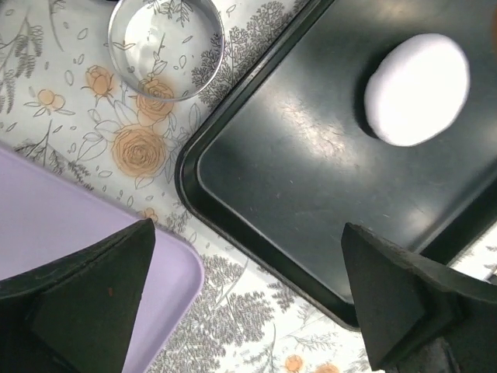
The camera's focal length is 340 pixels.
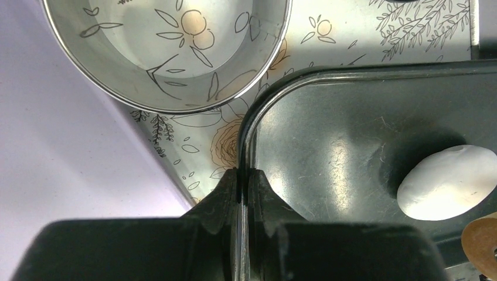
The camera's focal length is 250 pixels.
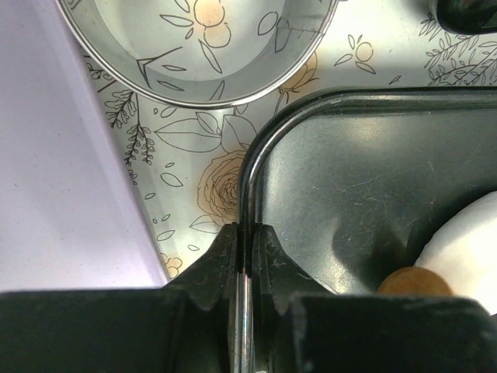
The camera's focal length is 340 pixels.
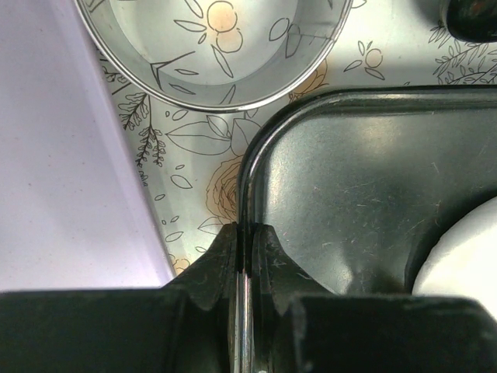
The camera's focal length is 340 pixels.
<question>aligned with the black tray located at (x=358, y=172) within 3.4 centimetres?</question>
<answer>nope</answer>
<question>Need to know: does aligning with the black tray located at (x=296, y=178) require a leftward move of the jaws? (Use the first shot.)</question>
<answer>nope</answer>
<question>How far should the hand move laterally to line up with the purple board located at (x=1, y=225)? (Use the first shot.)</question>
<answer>left 18.9 centimetres</answer>
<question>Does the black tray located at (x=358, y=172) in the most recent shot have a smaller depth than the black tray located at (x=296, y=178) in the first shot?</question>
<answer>yep</answer>
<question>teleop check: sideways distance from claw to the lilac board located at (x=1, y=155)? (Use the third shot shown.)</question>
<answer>left 8.8 centimetres</answer>
